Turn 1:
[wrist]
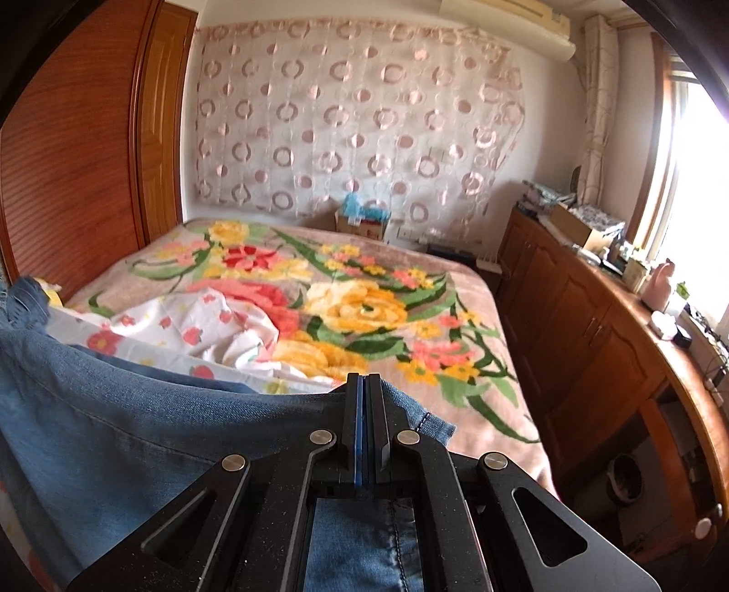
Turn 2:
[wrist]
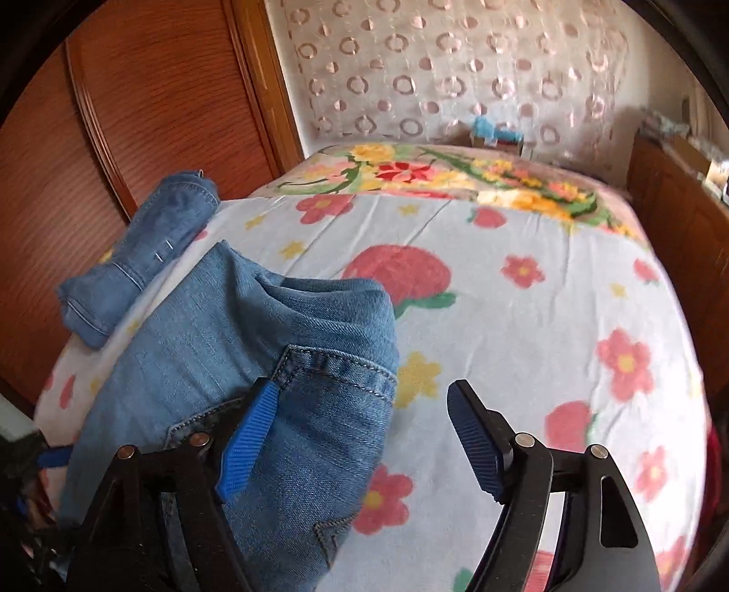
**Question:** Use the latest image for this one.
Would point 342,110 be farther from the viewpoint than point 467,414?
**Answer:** yes

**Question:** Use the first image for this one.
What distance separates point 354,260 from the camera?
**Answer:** 1065mm

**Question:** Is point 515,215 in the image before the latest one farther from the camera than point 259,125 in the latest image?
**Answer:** yes

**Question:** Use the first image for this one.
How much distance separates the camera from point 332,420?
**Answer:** 94mm

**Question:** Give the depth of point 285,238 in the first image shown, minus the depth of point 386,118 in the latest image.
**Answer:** -423mm

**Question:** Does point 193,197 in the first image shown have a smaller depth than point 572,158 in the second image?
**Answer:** no

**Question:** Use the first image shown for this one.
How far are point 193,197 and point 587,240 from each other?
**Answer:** 2495mm

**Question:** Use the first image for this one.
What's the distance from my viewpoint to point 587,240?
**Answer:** 1019mm

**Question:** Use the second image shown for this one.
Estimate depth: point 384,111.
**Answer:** 1524mm

